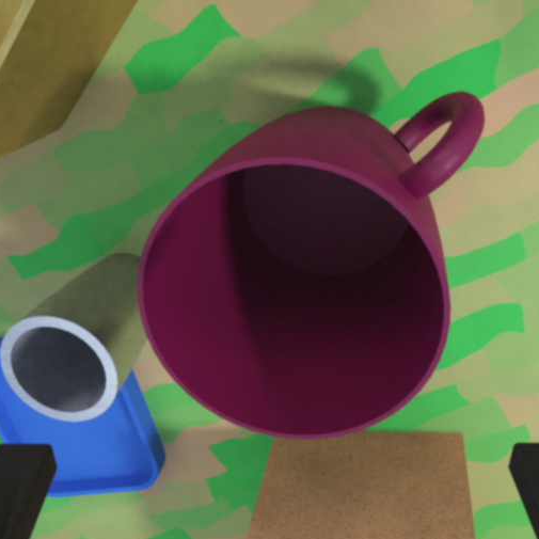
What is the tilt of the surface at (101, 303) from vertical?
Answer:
around 3°
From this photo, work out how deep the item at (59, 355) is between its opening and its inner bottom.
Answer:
around 77 mm
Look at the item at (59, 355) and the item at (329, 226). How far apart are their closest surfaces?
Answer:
around 44 mm
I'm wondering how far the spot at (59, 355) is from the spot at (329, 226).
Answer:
around 140 mm
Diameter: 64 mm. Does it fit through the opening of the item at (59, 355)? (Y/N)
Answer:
N
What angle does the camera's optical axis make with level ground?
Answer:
around 63°
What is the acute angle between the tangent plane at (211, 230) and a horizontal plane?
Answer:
around 85°
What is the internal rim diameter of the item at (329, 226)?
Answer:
around 93 mm
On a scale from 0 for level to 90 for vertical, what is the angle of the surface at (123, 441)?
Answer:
around 0°
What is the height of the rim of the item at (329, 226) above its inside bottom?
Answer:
around 112 mm
